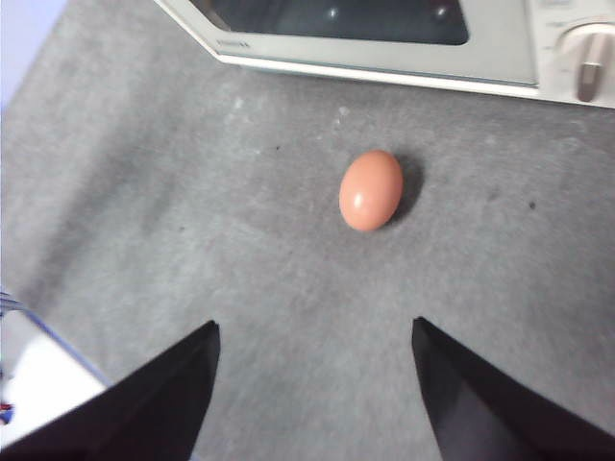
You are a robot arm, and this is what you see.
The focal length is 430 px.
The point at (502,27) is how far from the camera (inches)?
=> 8.9
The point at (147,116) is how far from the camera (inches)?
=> 19.7
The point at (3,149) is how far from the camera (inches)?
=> 25.5
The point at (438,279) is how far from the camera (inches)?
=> 11.3
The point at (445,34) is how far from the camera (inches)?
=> 10.0
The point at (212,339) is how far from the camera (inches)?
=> 4.4
